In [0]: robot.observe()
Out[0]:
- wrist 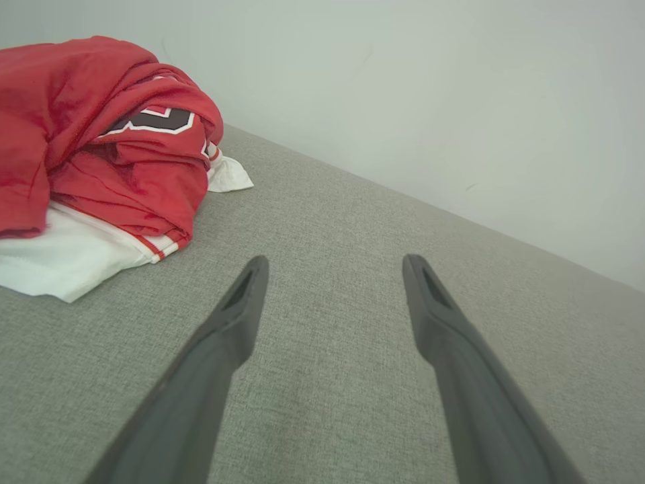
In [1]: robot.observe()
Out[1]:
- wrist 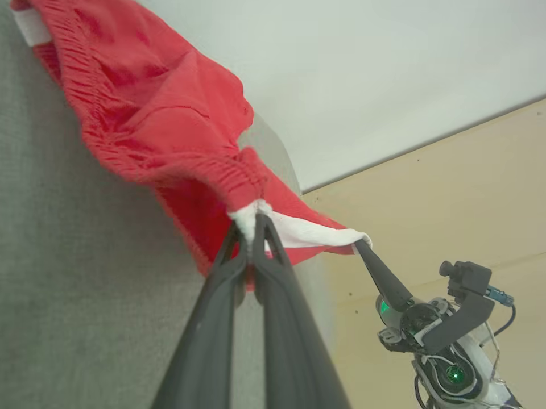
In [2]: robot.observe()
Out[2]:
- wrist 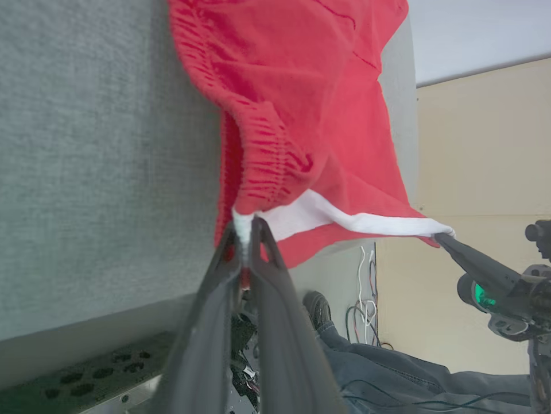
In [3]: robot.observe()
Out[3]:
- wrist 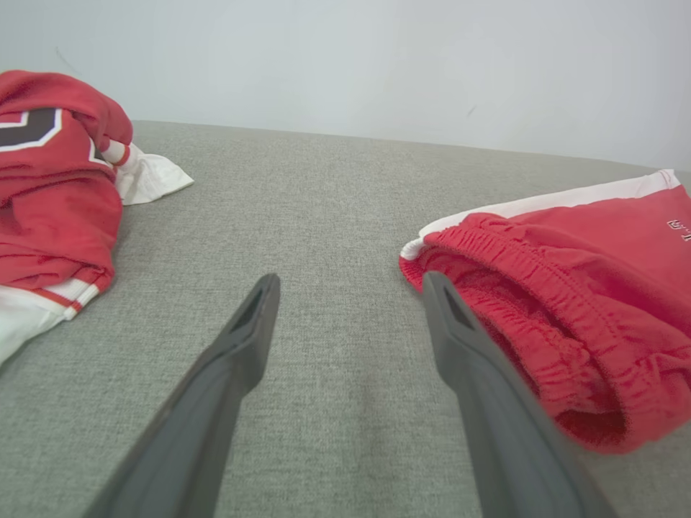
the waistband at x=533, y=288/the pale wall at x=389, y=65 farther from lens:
The pale wall
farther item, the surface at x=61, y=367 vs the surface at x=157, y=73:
The surface at x=157, y=73
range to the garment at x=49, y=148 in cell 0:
21.3 cm
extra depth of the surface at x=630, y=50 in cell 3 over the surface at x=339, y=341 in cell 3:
33.4 cm
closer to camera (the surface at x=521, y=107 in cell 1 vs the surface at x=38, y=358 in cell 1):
The surface at x=38, y=358 in cell 1
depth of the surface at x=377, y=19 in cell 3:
47.0 cm
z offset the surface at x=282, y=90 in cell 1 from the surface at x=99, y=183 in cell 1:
58.2 cm
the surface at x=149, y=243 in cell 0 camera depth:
21.3 cm
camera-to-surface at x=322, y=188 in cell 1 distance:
143.4 cm
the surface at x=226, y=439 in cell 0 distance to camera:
15.6 cm
